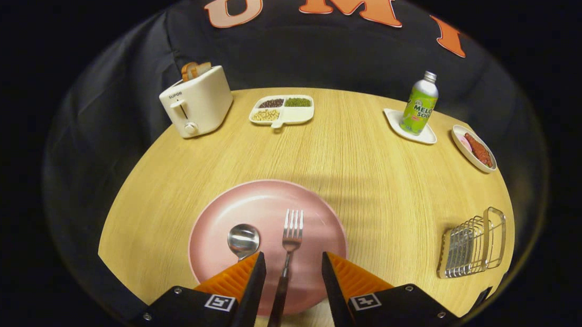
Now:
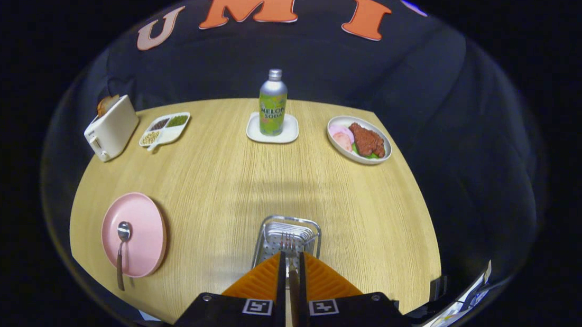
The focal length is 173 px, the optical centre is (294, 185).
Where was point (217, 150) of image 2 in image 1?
[368, 140]
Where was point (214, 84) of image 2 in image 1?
[321, 74]
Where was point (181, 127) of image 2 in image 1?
[309, 108]
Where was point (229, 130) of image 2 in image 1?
[369, 122]
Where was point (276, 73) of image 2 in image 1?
[431, 74]
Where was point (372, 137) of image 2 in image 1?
[482, 148]
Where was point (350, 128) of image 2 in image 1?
[465, 137]
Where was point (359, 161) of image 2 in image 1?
[481, 169]
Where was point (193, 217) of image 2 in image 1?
[369, 216]
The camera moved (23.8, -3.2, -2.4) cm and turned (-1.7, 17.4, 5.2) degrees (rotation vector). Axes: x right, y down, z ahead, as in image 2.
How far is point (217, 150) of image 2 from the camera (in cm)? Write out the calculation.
In image 1: (368, 140)
Lens distortion: too large to triangulate
Depth by eye ≈ 40.3 cm
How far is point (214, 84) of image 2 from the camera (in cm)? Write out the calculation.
In image 1: (321, 74)
Lens distortion: too large to triangulate
Depth by eye ≈ 57.1 cm
